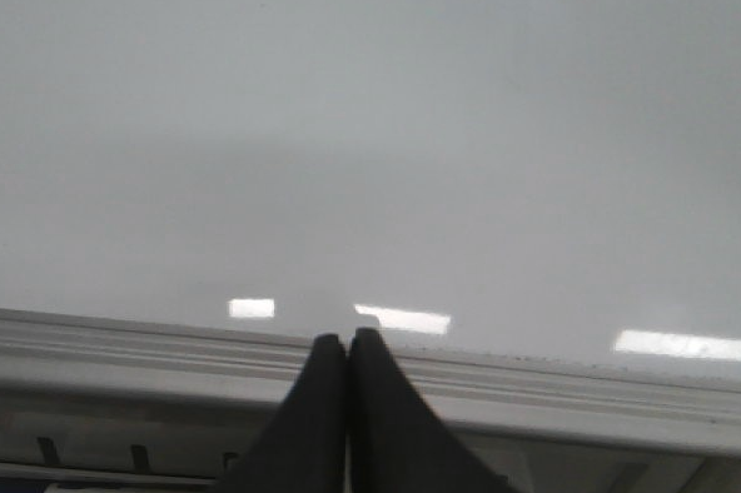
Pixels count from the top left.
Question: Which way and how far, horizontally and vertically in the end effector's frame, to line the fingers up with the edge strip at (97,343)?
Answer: 69 millimeters left, 22 millimeters down

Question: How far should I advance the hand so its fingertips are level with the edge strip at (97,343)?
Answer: about 47 millimeters

